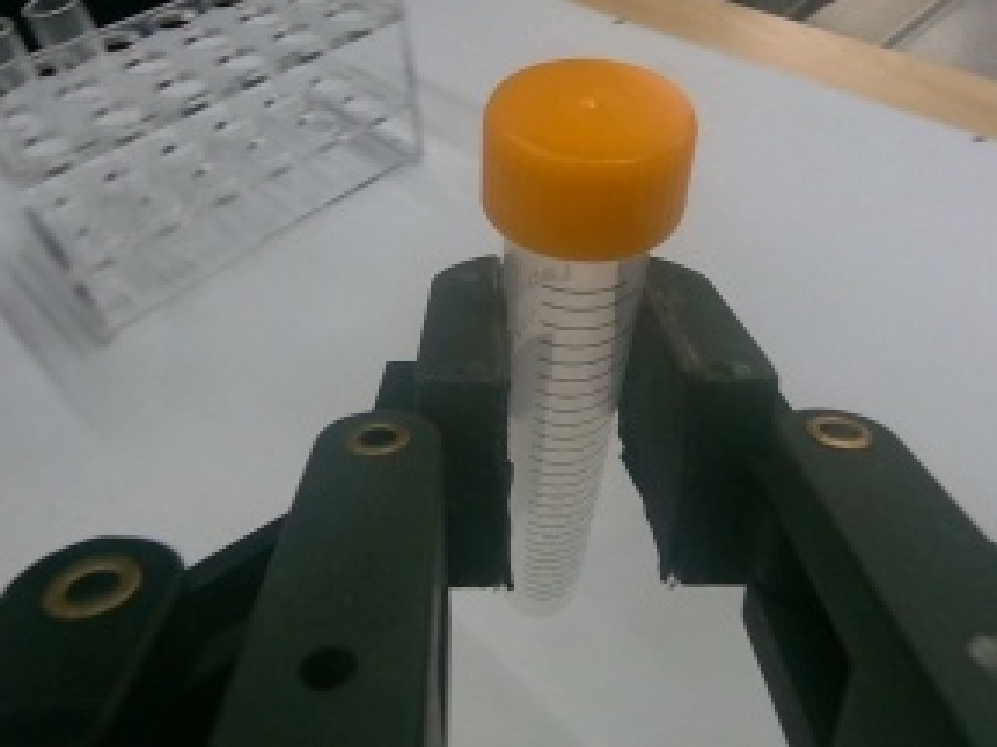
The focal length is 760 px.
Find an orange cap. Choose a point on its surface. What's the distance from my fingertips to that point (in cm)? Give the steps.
Where the fingertips would meet: pixel (569, 374), depth ≈ 11.2 cm
Orange cap: pixel (588, 119), depth ≈ 6.2 cm
Ahead = object depth − fingertip depth = 6.2 − 11.2 = -5.0 cm
Right of the fingertips ≈ -0.2 cm
Down from the fingertips ≈ -2.4 cm
Total distance = √(ahead² + right² + down²) = √((-5.0)² + (-0.2)² + (-2.4)²) = 5.5 cm
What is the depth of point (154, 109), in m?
0.25
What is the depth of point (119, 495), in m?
0.23
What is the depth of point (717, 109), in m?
0.36
